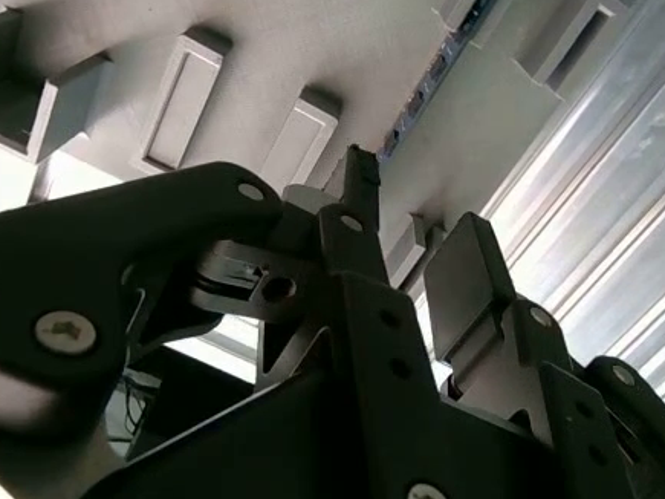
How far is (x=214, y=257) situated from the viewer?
10.8cm

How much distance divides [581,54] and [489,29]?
1.30 inches

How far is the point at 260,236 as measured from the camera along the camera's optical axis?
11.0cm

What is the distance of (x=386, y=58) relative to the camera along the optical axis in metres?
0.23

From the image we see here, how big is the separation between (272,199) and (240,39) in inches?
5.35

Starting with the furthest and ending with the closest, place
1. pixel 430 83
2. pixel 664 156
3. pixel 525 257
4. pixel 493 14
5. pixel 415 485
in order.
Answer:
pixel 525 257 > pixel 664 156 > pixel 430 83 > pixel 493 14 > pixel 415 485

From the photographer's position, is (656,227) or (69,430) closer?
(69,430)

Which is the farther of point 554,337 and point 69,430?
point 554,337

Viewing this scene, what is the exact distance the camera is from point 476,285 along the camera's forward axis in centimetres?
14.0

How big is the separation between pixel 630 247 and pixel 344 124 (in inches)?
5.53

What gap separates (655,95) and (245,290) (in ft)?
0.65

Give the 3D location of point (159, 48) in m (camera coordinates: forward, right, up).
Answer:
(0.234, -0.065, 0.076)

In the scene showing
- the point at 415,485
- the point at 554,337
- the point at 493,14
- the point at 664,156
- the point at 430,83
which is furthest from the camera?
the point at 664,156

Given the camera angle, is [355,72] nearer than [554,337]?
No

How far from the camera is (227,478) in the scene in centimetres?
6.6

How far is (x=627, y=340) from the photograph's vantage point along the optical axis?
29.2 cm

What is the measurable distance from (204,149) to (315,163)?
4.7 cm

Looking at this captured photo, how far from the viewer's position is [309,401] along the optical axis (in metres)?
0.08

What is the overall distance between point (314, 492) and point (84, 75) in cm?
20.1

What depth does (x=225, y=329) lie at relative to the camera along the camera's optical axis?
12.20 inches

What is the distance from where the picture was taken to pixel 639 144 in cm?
24.2

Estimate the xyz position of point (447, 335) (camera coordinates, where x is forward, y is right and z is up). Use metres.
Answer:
(0.142, 0.027, -0.020)

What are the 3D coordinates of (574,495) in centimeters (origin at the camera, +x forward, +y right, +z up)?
(7.6, 3.1, -3.2)
